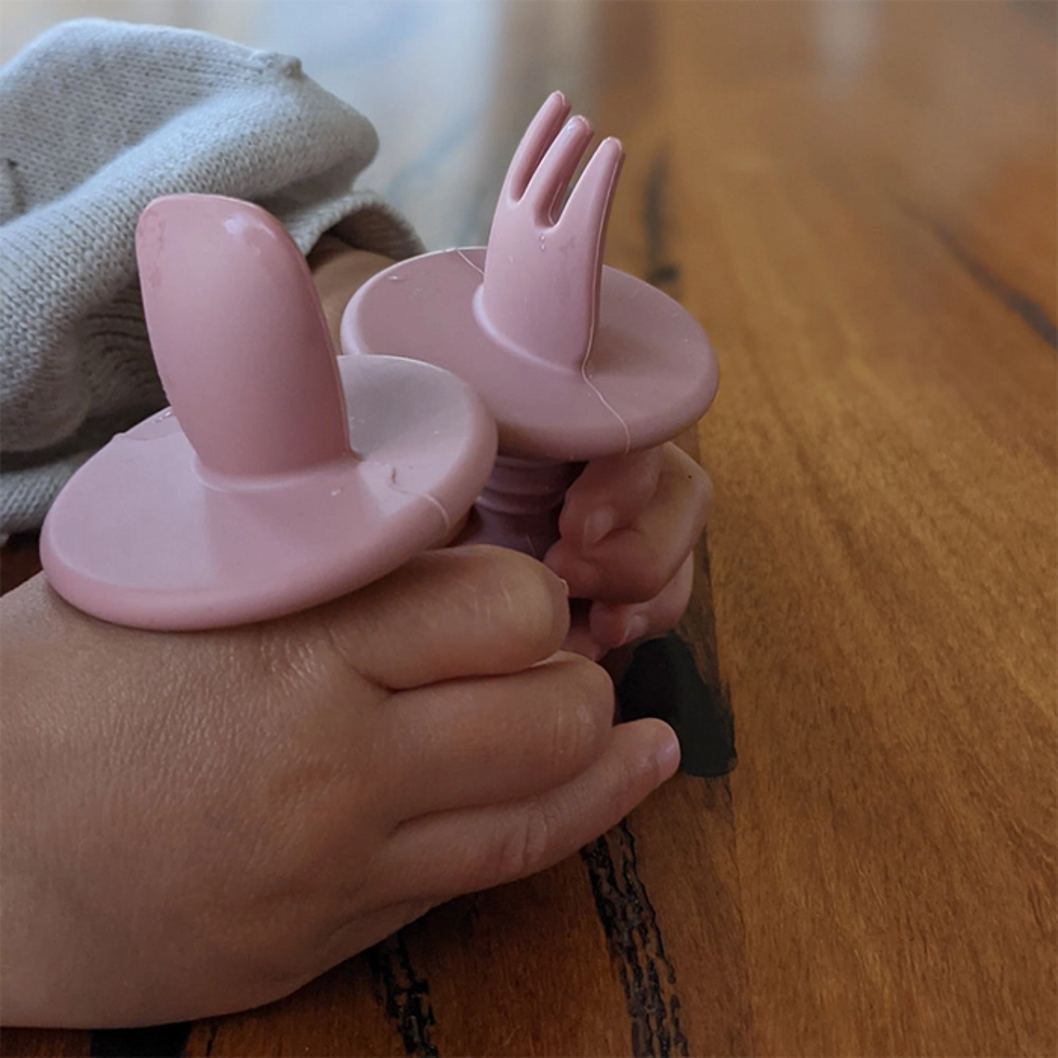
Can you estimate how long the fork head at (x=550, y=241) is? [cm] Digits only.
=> 3.3
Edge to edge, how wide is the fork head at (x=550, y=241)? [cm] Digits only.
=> 1.4
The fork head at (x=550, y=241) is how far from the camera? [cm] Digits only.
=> 19.7
